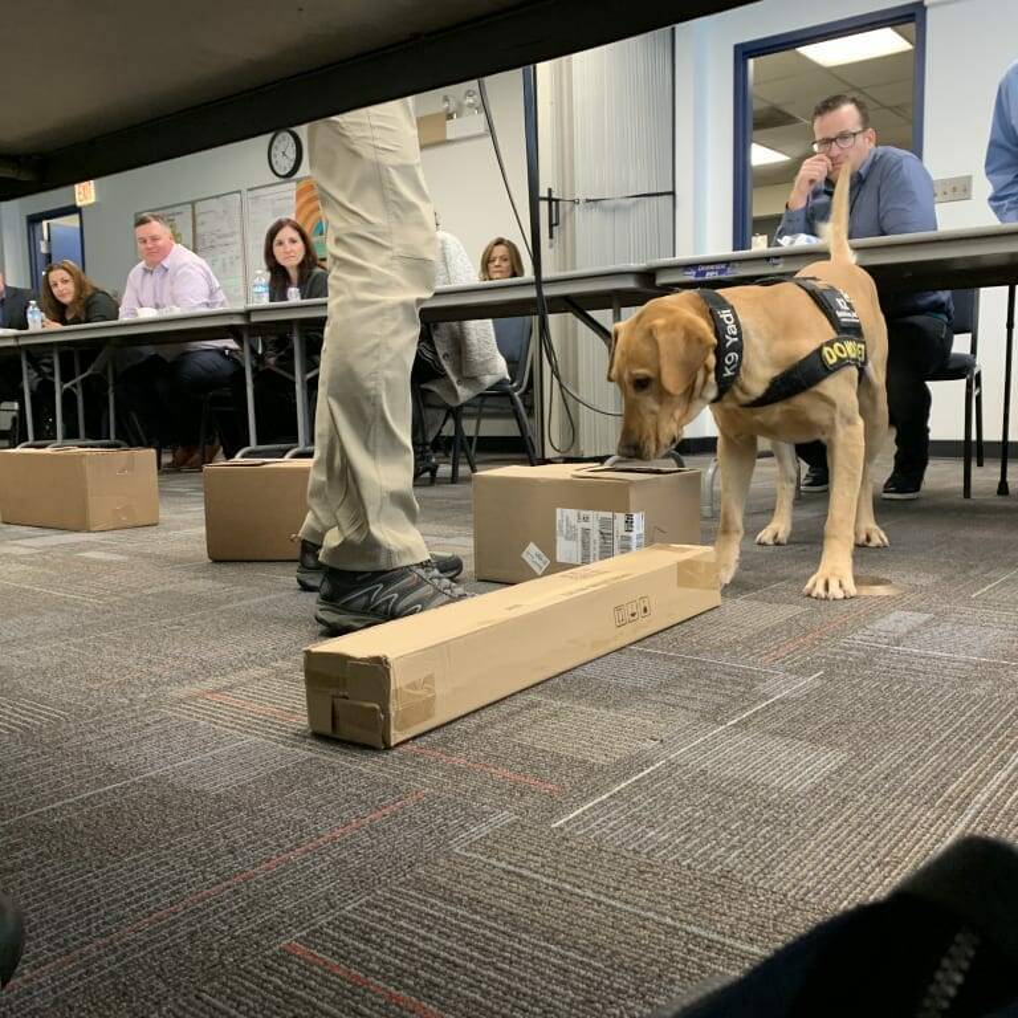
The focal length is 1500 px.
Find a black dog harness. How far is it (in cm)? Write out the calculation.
Position in the image: (803, 367)
Edges: (717, 351), (862, 336)
Size in pixels = sqrt((862 - 717)^2 + (351 - 336)^2) = 146 px
Real size ≈ 26.8 cm
Depth = focal length * real size / size in pixels = 1500 * 26.8 / 146 = 275.3 cm
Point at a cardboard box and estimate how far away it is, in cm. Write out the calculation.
Position in the image: (499, 644)
Edges: (308, 708), (713, 569)
Size in pixels = sqrt((713 - 308)^2 + (708 - 569)^2) = 428 px
Real size ≈ 61.8 cm
Depth = focal length * real size / size in pixels = 1500 * 61.8 / 428 = 216.6 cm
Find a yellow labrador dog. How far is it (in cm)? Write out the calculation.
Position in the image: (772, 347)
Edges: (688, 292), (851, 594)
Size in pixels = sqrt((851 - 688)^2 + (594 - 292)^2) = 343 px
Real size ≈ 64.1 cm
Depth = focal length * real size / size in pixels = 1500 * 64.1 / 343 = 280.3 cm
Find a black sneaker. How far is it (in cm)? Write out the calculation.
Position in the image: (317, 569)
Edges: (297, 567), (461, 565)
Size in pixels = sqrt((461 - 297)^2 + (567 - 565)^2) = 164 px
Real size ≈ 31.1 cm
Depth = focal length * real size / size in pixels = 1500 * 31.1 / 164 = 284.5 cm
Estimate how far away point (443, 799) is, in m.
1.878
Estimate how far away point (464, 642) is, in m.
2.102
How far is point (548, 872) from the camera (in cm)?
173.4
